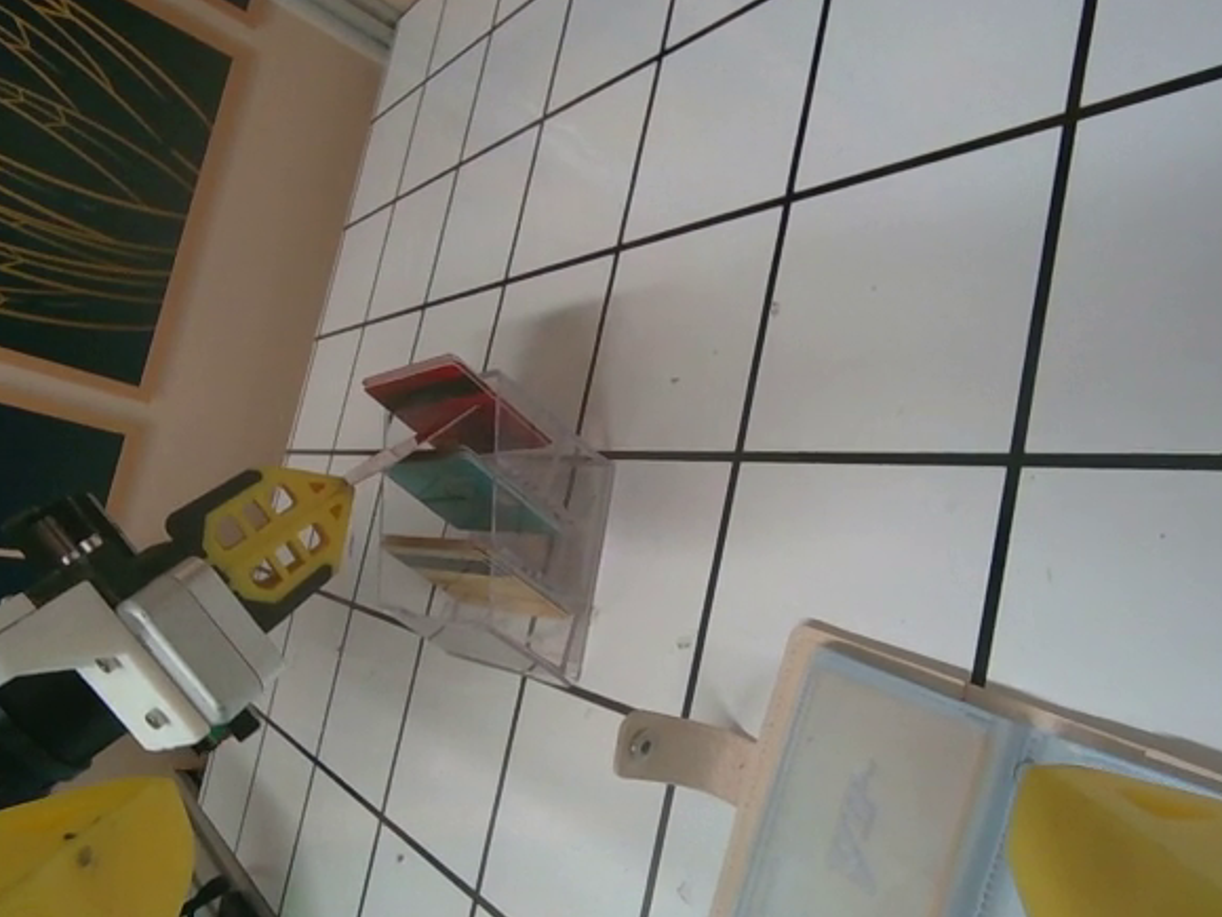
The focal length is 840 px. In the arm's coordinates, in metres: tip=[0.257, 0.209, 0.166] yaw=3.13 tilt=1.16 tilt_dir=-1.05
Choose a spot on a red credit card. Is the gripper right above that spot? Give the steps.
Red credit card: at (432, 393)
Where the gripper would land: (1129, 847)
Error right in the image ~ -0.188 m
Error up in the image ~ 0.185 m
Image right, in the arm's axes = (cos(yaw), sin(yaw)) = (cos(3.13), sin(3.13)) = (-1.000, 0.012)
Image up, in the arm's axes = (-sin(yaw), cos(yaw)) = (-0.012, -1.000)
Move = error right * image right + error up * image up = -0.188 * (-1.000, 0.012) + 0.185 * (-0.012, -1.000) = (0.186, -0.187) m
Target = tip + move = (0.257, 0.209) + (0.186, -0.187) = (0.443, 0.022) m
Length of the move = sqrt(0.186**2 + (-0.187)**2) = 0.264 m
Lined up (within 0.02 m)? 0.264 >= 0.02, so no
